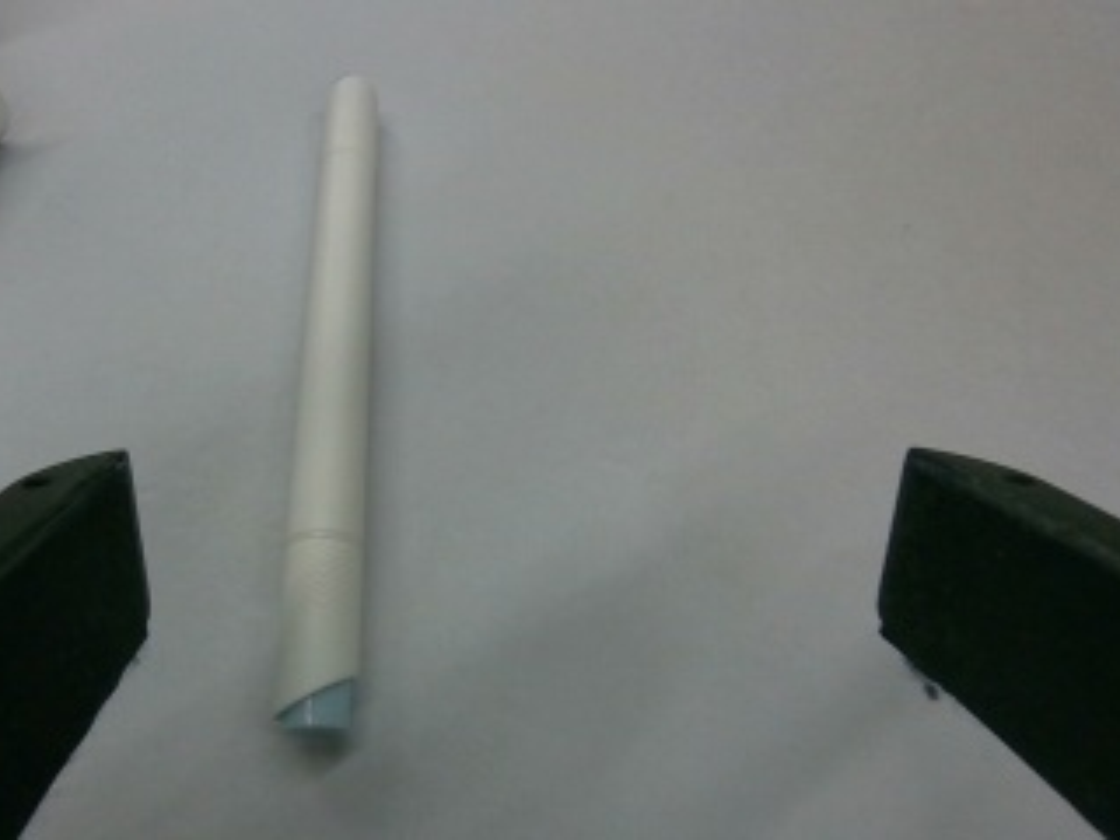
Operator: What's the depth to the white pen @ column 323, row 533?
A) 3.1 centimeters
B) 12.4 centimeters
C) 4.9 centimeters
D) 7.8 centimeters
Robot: B
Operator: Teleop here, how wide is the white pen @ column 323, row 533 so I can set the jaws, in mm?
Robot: 12 millimeters.
